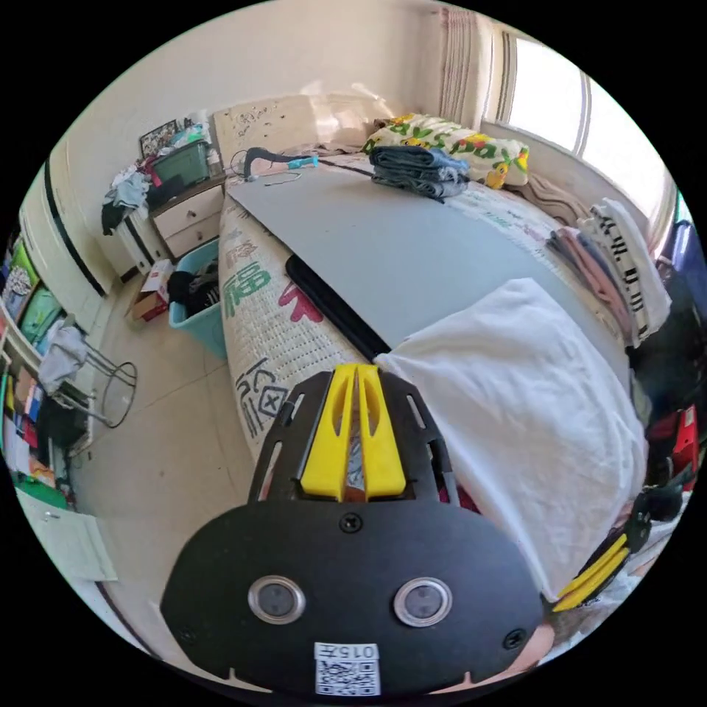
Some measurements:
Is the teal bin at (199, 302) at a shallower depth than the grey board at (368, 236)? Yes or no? No.
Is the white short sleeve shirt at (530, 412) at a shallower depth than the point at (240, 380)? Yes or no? Yes.
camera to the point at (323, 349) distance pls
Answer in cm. About 21.3cm.
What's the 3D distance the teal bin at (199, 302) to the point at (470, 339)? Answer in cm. About 86.5cm.
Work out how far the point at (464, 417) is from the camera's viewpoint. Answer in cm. About 14.2cm.
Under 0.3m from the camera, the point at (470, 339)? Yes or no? Yes.
